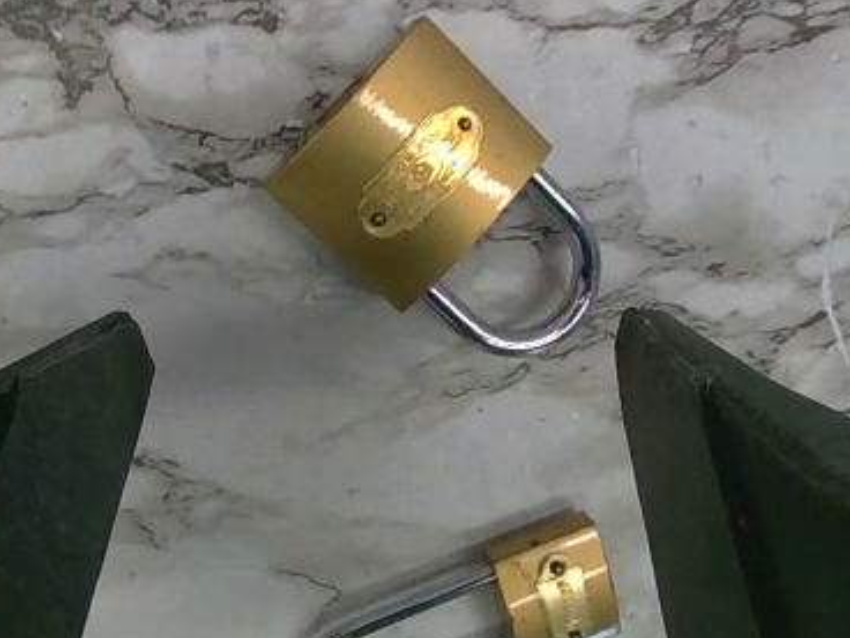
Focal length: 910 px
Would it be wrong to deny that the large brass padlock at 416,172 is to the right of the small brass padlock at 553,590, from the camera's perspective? no
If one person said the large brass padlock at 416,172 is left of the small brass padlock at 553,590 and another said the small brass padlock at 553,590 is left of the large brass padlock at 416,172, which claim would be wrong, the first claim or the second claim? the second claim
